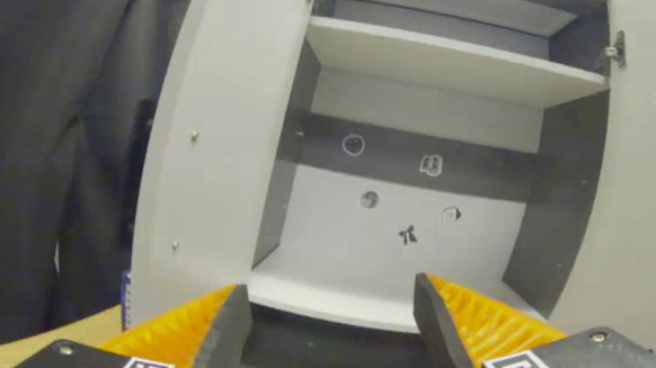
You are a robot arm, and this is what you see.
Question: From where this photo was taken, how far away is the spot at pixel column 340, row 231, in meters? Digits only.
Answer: 0.44

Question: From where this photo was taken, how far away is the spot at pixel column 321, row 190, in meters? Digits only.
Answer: 0.45

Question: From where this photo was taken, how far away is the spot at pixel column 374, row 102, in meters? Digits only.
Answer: 0.43

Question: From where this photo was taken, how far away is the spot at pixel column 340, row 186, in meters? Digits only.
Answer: 0.44

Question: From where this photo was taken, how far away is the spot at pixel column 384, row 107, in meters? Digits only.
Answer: 0.43

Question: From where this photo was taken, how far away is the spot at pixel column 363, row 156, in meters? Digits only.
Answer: 0.44

